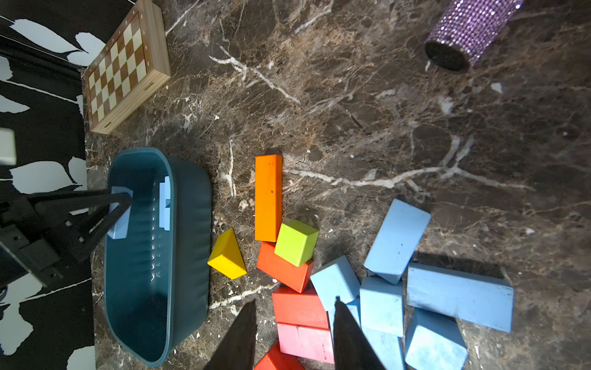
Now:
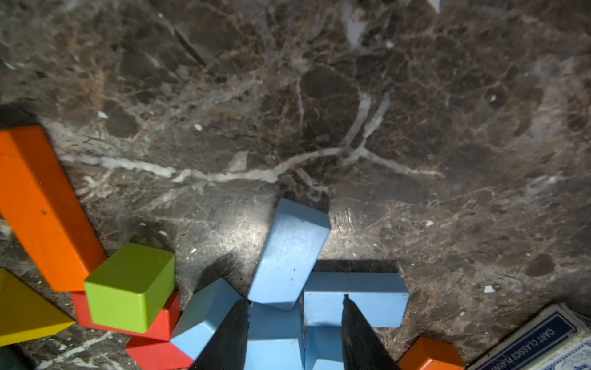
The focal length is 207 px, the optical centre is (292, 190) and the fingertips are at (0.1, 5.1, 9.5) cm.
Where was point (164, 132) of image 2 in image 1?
[334, 159]
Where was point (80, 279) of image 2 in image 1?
[271, 233]
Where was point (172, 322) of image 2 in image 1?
[306, 279]
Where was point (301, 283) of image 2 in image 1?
[406, 258]
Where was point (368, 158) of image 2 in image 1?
[461, 174]
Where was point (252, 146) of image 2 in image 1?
[380, 166]
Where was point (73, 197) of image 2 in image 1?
[281, 190]
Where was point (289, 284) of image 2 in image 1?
[396, 257]
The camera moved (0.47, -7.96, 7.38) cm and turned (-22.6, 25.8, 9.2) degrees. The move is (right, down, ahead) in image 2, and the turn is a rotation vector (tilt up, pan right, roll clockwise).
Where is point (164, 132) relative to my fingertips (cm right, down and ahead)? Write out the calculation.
Same point in image 1: (334, 159)
Lens distortion: small
Without the rotation = (334, 159) rotated by (22.6, -25.8, -9.2) degrees = (223, 63)
Disparity in y = 63 - 132 = -69 px
Pixels from centre = 63 - 190 = -127 px
Depth = (focal length * move down - pixels from centre * move ahead) / disparity = (207 * (-7.96) - (-127) * 7.38) / (-69) = (-1647.72 - (-937.26)) / (-69) = -710.46 / (-69) = 10.3 cm
Right of the camera: about -6.4 cm
Down from the camera: about -2.7 cm
From the fingertips = (right, down, depth) - fingertips = (-6.4, -2.7, 10.3) - (0.1, 5.1, 9.5) = (-6.5, -7.8, 0.8) cm
Is that point where the fingertips would close? no
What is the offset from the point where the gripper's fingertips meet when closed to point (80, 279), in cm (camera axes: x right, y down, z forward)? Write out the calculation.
Same point in image 1: (271, 233)
Lens distortion: small
Without the rotation = (271, 233) rotated by (22.6, -25.8, -9.2) degrees = (166, 161)
Disparity in y = 161 - 279 = -118 px
Pixels from centre = 161 - 190 = -29 px
Depth = (focal length * move down - pixels from centre * move ahead) / disparity = (207 * (-7.96) - (-29) * 7.38) / (-118) = (-1647.72 - (-214.02)) / (-118) = -1433.7 / (-118) = 12.2 cm
Right of the camera: about -12.6 cm
Down from the camera: about 4.9 cm
From the fingertips = (right, down, depth) - fingertips = (-12.6, 4.9, 12.2) - (0.1, 5.1, 9.5) = (-12.7, -0.2, 2.7) cm
Is that point where the fingertips would close? no
